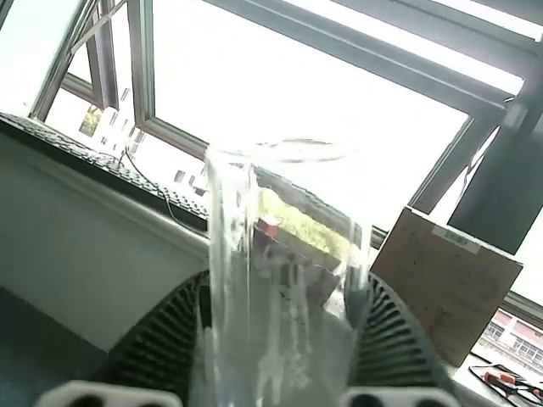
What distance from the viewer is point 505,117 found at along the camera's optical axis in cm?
66.9

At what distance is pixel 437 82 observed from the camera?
69.9cm

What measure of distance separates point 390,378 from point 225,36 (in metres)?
0.894

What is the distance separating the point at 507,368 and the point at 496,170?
338 millimetres

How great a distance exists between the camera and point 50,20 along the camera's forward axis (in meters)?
0.679

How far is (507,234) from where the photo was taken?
2.291 ft

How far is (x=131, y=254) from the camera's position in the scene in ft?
2.102

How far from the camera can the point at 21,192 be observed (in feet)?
2.209

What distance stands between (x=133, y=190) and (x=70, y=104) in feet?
1.711

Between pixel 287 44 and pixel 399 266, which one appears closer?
pixel 399 266

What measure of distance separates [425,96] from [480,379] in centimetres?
49.0

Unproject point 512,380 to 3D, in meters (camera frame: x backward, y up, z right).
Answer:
(-0.591, -0.273, 0.357)

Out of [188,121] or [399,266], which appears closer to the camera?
[399,266]

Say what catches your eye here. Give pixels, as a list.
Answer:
- bottle [279, 220]

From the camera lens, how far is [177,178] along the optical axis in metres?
0.915

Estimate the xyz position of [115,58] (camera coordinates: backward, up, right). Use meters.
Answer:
(-0.924, 0.351, -0.399)

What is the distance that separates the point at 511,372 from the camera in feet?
2.049

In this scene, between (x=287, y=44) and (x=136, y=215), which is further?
(x=287, y=44)
